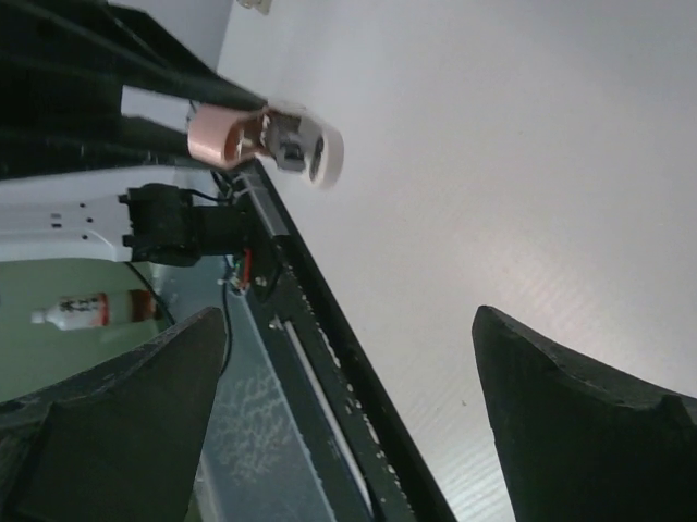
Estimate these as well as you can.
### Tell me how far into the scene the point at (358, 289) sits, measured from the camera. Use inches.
16.7 inches.

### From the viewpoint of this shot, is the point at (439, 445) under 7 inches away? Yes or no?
No.

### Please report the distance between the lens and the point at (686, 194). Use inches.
8.4 inches.

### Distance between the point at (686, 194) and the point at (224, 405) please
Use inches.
25.6 inches.

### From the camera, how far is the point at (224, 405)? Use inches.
27.8 inches.

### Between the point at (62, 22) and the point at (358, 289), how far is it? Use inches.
11.9 inches.

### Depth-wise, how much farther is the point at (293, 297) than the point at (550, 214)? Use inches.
9.8 inches.

